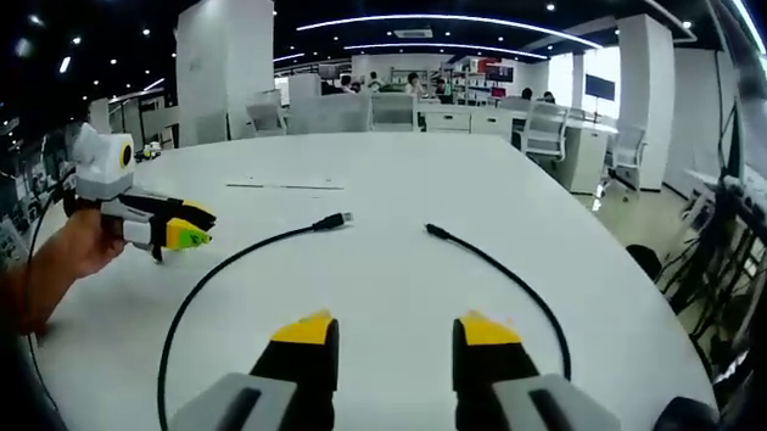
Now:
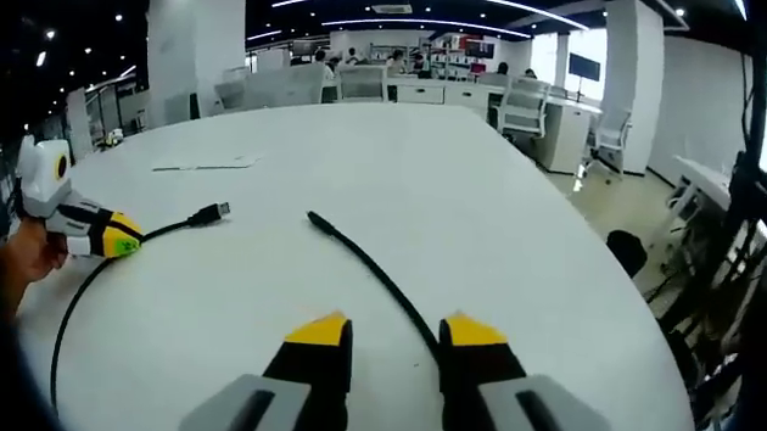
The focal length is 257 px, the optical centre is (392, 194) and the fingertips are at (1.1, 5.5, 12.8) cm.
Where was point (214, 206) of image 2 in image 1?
[338, 215]
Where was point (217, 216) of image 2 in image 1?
[341, 222]
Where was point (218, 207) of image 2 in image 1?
[342, 215]
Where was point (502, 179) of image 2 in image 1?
[530, 199]
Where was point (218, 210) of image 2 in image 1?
[342, 217]
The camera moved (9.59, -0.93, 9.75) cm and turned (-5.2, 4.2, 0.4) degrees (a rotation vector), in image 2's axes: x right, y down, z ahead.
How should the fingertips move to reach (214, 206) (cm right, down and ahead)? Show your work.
Match in image 1: (338, 215)
Lens distortion: too large to triangulate
Estimated depth ≈ 21.9 cm
Right of the camera ≈ -18.3 cm
Down from the camera ≈ 1.2 cm
From the fingertips = (right, down, depth) - fingertips = (-18.3, 1.2, 21.9) - (1.1, 5.5, 12.8) = (-19.4, -4.3, 9.1) cm
Would closing now pinch that exact spot? no
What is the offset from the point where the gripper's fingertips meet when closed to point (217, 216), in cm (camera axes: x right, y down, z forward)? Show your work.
Match in image 1: (341, 222)
Lens distortion: too large to triangulate
Estimated depth ≈ 21.8 cm
Right of the camera ≈ -17.9 cm
Down from the camera ≈ 2.2 cm
From the fingertips = (right, down, depth) - fingertips = (-17.9, 2.2, 21.8) - (1.1, 5.5, 12.8) = (-19.0, -3.3, 9.0) cm
Would closing now pinch that exact spot? no
